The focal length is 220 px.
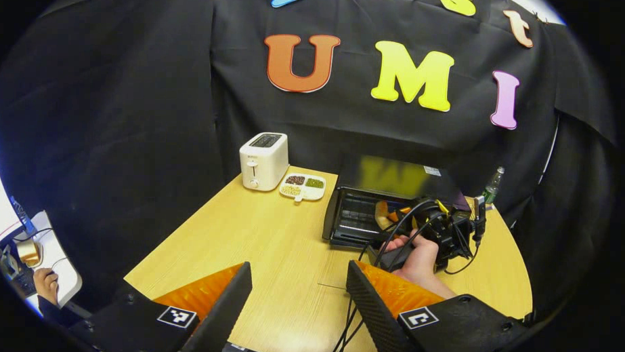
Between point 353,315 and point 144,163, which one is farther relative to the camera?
point 144,163

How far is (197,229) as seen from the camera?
51.0cm

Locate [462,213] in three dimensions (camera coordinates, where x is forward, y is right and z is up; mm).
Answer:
(374, 320, -91)

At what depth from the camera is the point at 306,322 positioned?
321 mm

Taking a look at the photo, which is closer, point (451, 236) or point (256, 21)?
point (451, 236)

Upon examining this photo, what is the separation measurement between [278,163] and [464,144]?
0.75 meters

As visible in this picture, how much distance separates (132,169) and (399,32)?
116.5 cm

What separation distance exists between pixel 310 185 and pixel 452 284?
570 mm

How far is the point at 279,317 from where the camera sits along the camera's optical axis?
0.33 metres

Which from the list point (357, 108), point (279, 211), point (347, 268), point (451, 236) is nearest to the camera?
point (451, 236)

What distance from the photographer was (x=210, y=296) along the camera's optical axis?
3.56 inches

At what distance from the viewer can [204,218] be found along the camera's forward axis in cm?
55.5

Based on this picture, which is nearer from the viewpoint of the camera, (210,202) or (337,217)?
(337,217)

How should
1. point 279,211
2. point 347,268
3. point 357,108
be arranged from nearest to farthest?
point 347,268 < point 279,211 < point 357,108

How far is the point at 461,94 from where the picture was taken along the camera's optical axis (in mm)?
655

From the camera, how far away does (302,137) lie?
0.88 m

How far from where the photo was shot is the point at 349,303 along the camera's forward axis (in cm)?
36.2

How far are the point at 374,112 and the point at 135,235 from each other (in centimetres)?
112.8

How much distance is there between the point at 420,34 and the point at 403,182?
68.5cm

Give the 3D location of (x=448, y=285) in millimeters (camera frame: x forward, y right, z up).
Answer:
(377, 327, -295)

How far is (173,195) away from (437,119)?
3.767 feet

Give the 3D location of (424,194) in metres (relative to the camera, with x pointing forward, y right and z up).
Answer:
(0.423, 0.243, -0.045)

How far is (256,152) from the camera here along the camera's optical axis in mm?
622
